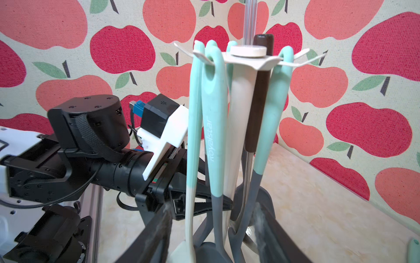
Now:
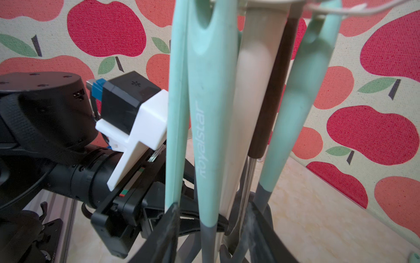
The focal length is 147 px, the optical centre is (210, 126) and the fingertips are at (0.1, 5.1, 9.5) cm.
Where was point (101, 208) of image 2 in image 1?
[141, 191]
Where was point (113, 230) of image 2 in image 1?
[150, 206]
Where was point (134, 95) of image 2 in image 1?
[164, 111]
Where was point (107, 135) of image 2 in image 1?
[143, 139]
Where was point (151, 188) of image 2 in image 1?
[174, 177]
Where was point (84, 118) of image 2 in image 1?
[122, 128]
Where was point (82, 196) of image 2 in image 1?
[122, 187]
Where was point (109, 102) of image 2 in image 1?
[147, 117]
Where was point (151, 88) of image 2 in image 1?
[173, 105]
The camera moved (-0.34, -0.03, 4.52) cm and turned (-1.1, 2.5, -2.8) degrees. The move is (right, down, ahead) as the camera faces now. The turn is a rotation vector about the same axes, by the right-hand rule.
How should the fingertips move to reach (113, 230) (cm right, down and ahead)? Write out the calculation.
Match in image 1: (150, 206)
Lens distortion: small
Corrected for the turn = (150, 206) rotated by (1.1, -2.5, 2.8) degrees = (139, 201)
Shift in y = 201 - 230 = -29 px
Pixels from centre = 201 - 126 = 75 px
Depth = (focal length · move down - pixels from centre · move ahead) / shift = (147 · (-0.03) - 75 · 4.52) / (-29) = (-4.41 - 339) / (-29) = -343.41 / (-29) = 11.8 cm
Right of the camera ≈ -7.8 cm
Down from the camera ≈ 7.7 cm
From the fingertips = (right, down, depth) - fingertips = (-7.8, 7.7, 11.8) - (0.1, 5.1, 9.5) = (-7.9, 2.6, 2.3) cm
Is that point where the fingertips would close? no
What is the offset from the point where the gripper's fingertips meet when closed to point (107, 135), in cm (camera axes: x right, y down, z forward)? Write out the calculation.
Match in image 1: (143, 139)
Lens distortion: small
Corrected for the turn = (143, 139) rotated by (1.1, -2.5, 2.8) degrees = (135, 133)
Shift in x = 135 - 107 = 28 px
Pixels from centre = 135 - 210 = -75 px
Depth = (focal length · move right - pixels from centre · move ahead) / shift = (147 · (-0.34) - (-75) · 4.52) / 28 = (-49.98 - (-339)) / 28 = 289.02 / 28 = 10.3 cm
Right of the camera = (x - centre x) · depth / focal length = (107 - 210) · 10.3 / 147 = -7.2 cm
Down from the camera = (y - centre y) · depth / focal length = (135 - 126) · 10.3 / 147 = 0.6 cm
From the fingertips = (right, down, depth) - fingertips = (-7.2, 0.6, 10.3) - (0.1, 5.1, 9.5) = (-7.3, -4.5, 0.8) cm
Is that point where the fingertips would close? no
